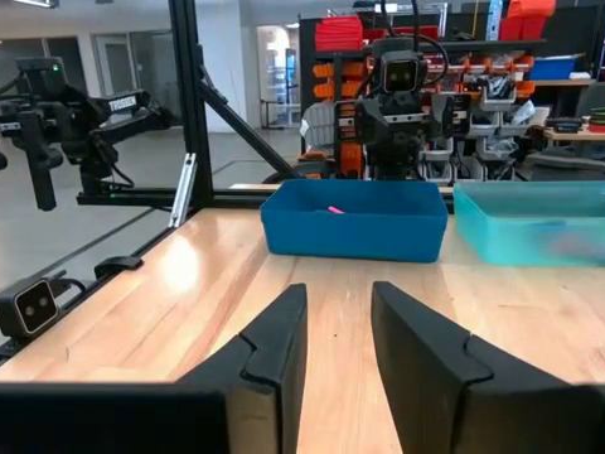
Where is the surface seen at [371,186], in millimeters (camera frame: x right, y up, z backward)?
(118, 70, -704)

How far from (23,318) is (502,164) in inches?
91.88

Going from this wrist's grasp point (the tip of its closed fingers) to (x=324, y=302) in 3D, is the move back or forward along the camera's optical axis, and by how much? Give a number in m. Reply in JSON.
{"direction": "forward", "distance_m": 0.350}

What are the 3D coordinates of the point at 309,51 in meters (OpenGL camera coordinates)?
(0.046, 1.162, -2.696)

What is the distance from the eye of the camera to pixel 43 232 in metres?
2.883

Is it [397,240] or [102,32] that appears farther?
[102,32]

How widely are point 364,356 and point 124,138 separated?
765 mm

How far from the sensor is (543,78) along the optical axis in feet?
8.440

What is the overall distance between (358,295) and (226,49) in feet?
13.997

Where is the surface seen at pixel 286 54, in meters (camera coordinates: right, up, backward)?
(-0.163, 1.778, -4.213)

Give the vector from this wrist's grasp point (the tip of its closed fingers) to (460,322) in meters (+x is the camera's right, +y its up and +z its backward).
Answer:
(0.152, -0.078, -0.307)

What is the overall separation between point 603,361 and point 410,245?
23.8cm

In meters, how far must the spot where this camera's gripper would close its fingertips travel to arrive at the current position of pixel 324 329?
0.312

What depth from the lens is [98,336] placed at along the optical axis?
40.8cm

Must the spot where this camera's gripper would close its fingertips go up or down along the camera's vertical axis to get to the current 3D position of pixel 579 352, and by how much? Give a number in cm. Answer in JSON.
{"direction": "down", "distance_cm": 9.4}

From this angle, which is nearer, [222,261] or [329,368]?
[329,368]

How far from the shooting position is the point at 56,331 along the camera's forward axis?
416 mm

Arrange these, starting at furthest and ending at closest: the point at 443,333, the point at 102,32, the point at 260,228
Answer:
the point at 102,32 → the point at 260,228 → the point at 443,333

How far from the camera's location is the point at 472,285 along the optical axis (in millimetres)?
485

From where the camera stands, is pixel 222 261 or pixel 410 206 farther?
pixel 410 206

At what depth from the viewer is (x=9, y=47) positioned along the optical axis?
403.9cm

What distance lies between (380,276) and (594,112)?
215.4cm

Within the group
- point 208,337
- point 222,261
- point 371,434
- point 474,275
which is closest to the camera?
point 371,434

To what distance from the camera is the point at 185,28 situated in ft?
2.263

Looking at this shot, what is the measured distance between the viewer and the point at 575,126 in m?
2.030

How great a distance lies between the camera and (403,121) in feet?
1.823

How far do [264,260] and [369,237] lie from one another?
14.9 cm
